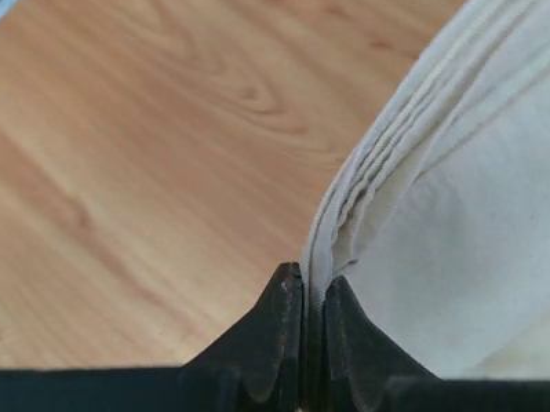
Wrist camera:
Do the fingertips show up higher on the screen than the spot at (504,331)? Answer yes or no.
yes
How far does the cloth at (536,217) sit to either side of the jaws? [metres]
right by 0.099
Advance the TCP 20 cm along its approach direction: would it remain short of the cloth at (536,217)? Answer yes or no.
no
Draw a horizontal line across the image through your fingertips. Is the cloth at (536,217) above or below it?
above
